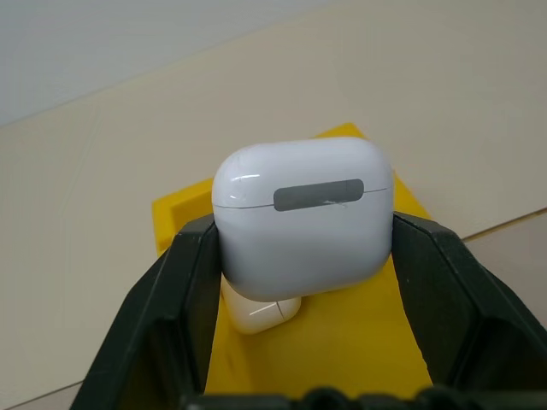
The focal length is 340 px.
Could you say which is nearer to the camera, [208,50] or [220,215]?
[220,215]

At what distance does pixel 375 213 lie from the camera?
89 mm

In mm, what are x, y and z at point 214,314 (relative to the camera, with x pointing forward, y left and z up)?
(85, 15, -27)

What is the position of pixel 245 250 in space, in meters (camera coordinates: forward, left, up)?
(0.085, 0.007, -0.011)

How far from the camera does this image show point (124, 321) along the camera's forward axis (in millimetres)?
62

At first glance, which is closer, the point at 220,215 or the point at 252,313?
the point at 220,215

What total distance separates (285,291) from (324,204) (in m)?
0.026

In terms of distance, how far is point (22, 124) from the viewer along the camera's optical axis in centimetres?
49.2

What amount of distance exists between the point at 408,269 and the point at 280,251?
0.111ft

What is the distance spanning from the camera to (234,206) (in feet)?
0.271

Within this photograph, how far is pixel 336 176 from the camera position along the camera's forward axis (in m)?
0.086

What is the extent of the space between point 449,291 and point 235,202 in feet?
0.167

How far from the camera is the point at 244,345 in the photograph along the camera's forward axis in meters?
0.177

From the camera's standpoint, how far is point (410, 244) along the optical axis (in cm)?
8.6

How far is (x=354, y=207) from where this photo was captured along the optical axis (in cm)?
8.7

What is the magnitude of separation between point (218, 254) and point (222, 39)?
17.10 inches

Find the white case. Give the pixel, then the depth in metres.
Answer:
[300,213], 0.085 metres

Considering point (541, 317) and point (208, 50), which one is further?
point (208, 50)
